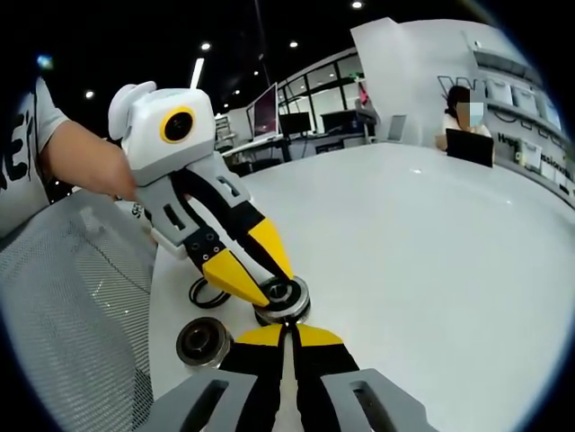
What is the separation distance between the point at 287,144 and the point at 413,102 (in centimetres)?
182.5

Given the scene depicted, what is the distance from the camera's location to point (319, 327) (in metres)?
0.12

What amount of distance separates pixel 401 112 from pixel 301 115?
131.3 centimetres

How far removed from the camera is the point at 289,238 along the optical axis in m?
0.23

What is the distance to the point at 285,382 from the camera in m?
0.09

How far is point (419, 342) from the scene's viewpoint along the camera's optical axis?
8.6cm

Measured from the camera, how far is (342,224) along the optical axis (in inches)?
9.34

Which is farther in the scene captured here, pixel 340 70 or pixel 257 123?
pixel 340 70

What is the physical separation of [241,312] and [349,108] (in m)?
3.52

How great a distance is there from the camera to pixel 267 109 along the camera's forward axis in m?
0.72

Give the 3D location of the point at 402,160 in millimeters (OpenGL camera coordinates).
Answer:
(376, 225, -519)

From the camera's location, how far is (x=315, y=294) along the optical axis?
14.8cm

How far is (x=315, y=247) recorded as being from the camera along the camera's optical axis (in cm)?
20.6

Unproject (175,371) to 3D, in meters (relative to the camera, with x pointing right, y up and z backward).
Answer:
(-0.086, -0.107, -0.093)

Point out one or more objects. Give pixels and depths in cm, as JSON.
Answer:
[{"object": "metal wheel", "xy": [285, 297], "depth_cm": 12.6}]

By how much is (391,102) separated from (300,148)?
1260mm

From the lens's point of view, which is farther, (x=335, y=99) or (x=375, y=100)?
(x=335, y=99)

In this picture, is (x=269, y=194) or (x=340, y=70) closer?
(x=269, y=194)
